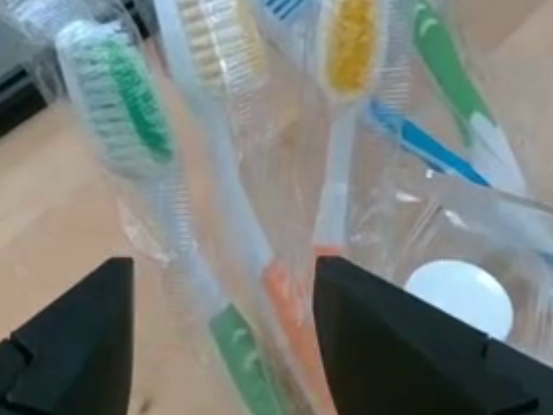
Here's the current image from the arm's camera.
The range from the camera to point (52, 248) is 280 millimeters.
The depth at point (68, 332) is 75 millimeters.
Along the camera's viewing axis, point (528, 120) is 316 millimeters out.
